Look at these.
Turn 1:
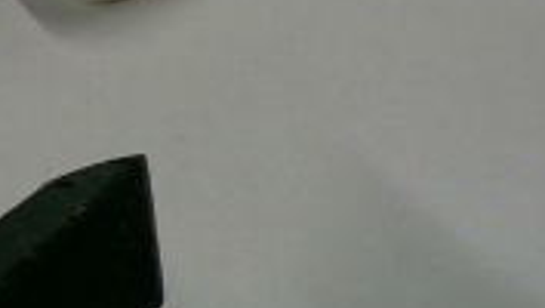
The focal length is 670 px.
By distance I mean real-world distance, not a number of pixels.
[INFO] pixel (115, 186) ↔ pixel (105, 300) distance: 1.3 cm.
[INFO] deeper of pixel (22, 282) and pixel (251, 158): Pixel (251, 158).
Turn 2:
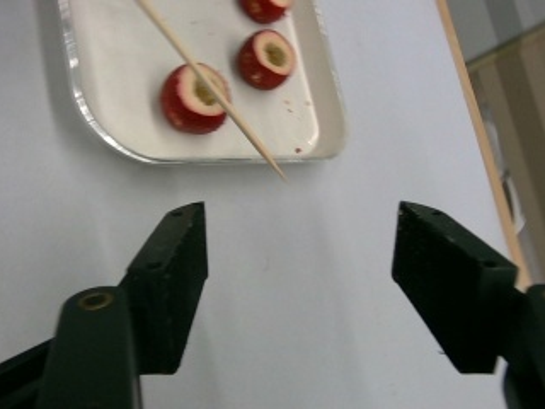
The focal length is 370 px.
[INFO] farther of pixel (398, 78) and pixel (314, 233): Pixel (398, 78).
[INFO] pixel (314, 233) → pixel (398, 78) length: 18.3 cm.
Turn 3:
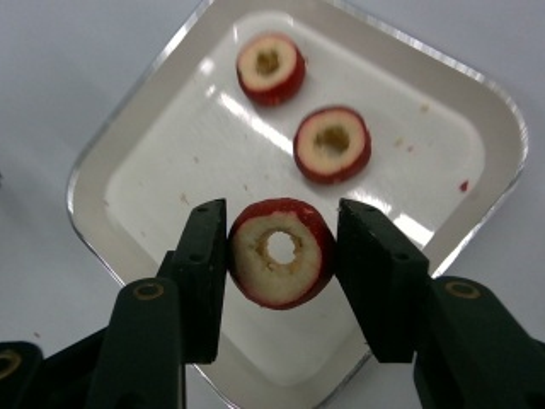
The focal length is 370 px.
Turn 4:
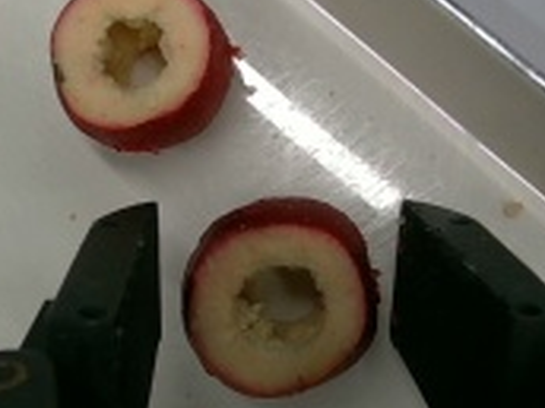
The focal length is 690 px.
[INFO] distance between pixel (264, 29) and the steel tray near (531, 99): 4.7 cm.
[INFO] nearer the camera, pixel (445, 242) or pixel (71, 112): Pixel (445, 242).
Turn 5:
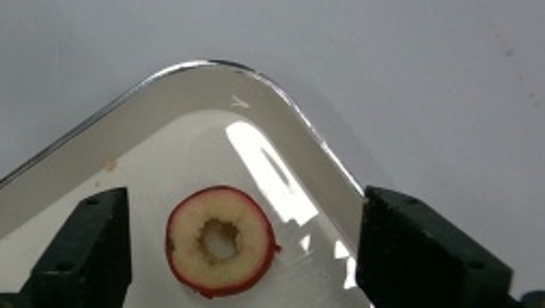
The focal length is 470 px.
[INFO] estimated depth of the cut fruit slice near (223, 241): 12.3 cm.
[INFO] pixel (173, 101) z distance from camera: 14.0 cm.
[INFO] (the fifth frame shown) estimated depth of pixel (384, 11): 15.8 cm.
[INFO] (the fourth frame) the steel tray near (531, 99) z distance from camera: 10.5 cm.
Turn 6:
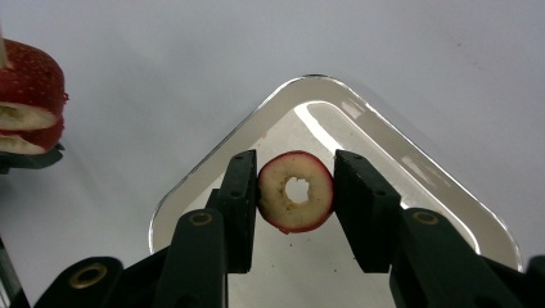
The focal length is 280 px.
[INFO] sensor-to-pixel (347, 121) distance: 16.7 cm.
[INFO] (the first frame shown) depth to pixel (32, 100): 19.4 cm.
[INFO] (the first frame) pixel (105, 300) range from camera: 8.3 cm.
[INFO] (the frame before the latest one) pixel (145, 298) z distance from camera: 13.2 cm.
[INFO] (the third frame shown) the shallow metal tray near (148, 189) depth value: 17.7 cm.
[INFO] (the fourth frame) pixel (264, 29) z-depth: 12.5 cm.
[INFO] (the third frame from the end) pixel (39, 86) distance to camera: 12.8 cm.
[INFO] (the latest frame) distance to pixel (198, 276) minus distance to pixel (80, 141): -16.8 cm.
